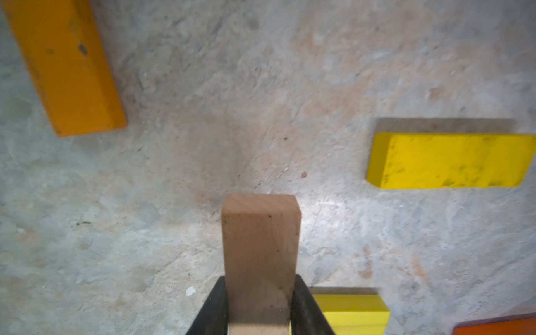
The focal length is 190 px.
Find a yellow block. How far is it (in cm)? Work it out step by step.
Location: (414, 161)
Edges: (451, 134), (451, 187)
Size in the image = 187 - 134 = 53 px
Physical size ~ 3.1 cm
Depth = focal length * physical size / size in the image = 190 * 3.1 / 53 = 11.1 cm
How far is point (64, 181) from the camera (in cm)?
11.0
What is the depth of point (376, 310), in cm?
13.8
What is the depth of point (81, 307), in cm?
13.7
